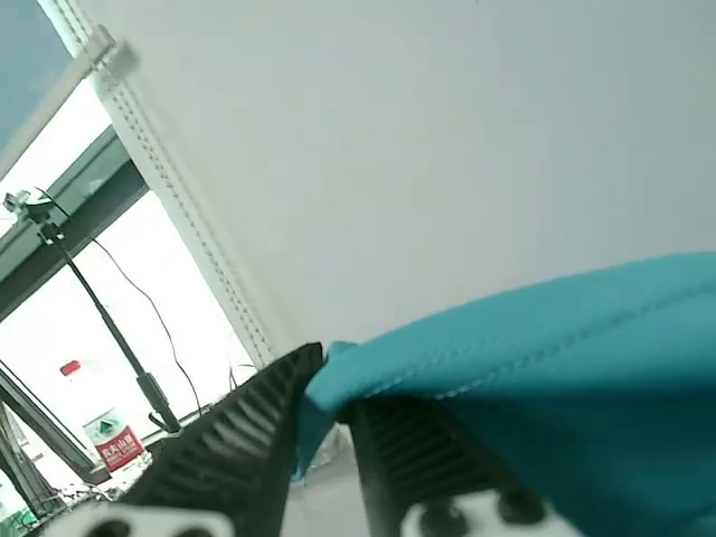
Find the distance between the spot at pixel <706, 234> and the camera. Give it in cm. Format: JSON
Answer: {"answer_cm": 45.8}
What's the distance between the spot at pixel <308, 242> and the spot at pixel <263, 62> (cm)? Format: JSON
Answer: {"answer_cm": 21.0}
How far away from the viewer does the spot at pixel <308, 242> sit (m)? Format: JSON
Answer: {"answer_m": 0.593}
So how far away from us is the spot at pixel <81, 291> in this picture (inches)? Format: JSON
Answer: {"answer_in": 41.0}
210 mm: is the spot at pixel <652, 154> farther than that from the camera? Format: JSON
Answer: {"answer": true}
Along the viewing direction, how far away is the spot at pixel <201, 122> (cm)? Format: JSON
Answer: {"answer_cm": 60.9}
